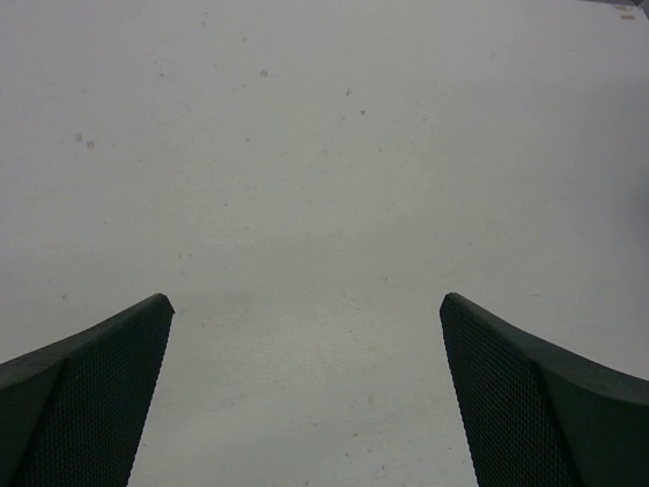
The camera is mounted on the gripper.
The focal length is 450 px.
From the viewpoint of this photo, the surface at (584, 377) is 7.9 cm away.
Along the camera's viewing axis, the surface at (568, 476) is 7.6 cm out.
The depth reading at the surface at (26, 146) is 36.3 cm.
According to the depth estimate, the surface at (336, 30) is 50.8 cm from the camera.
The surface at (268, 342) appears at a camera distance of 35.4 cm.
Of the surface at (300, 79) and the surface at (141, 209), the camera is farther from the surface at (300, 79).
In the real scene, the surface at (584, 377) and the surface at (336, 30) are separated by 50.4 cm, point to point.
